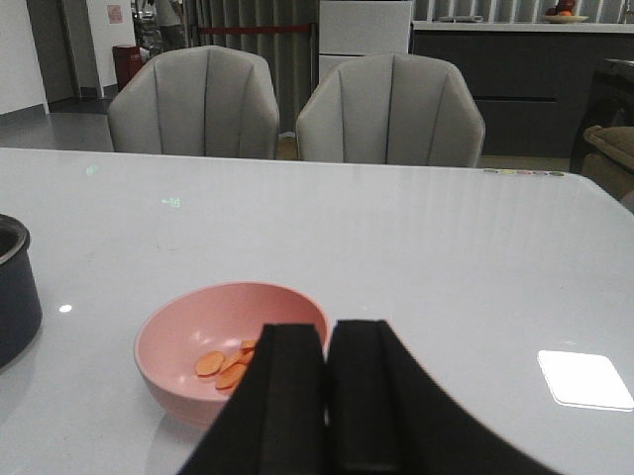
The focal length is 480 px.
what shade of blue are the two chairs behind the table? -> grey
What's the spatial distance between the point at 226,365 and the surface at 441,450 (centimeters)? -> 33.0 centimeters.
Find the depth of the surface at 249,411. Give it in centimeters. -> 8.0 centimeters.
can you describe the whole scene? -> a white table fills most of the view, with a pink bowl holding some orange slices, part of a dark pot on the left and a white square on the right. two grey chairs stand at the far side, with cabinets and a dark counter behind them. the black gripper pokes in from the bottom.
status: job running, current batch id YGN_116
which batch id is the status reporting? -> it's YGN_116
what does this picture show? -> a black gripper over a white table, with a pink bowl of orange slices in front of it and a dark pot at the left edge.
how far is the bowl at 229,346 from the surface at 228,136 in real life
Give it in centimeters. -> 99.2 centimeters.
